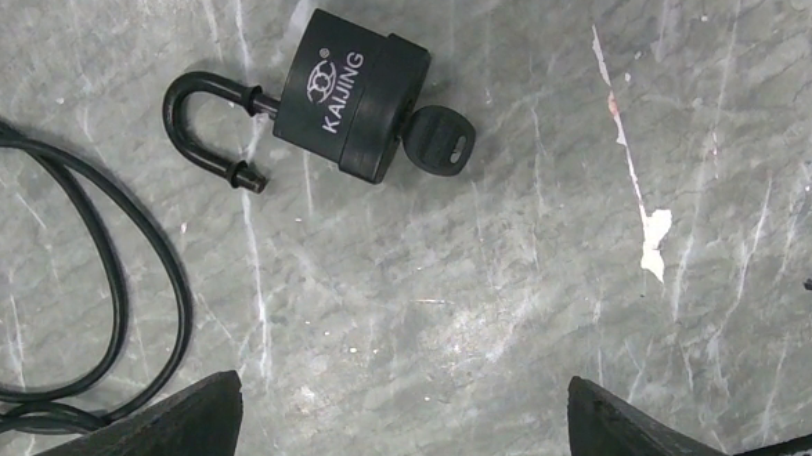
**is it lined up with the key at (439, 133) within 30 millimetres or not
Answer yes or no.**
yes

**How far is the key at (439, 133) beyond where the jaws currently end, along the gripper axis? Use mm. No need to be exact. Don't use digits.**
one hundred thirty millimetres

